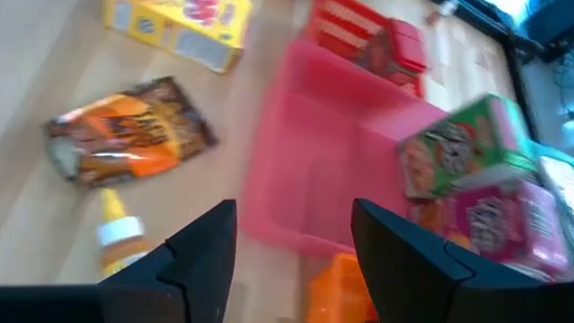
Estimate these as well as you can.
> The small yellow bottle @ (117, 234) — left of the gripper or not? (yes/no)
Yes.
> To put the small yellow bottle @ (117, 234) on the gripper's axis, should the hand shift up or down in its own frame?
Down.
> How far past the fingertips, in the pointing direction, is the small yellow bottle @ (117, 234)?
Approximately 95 mm.
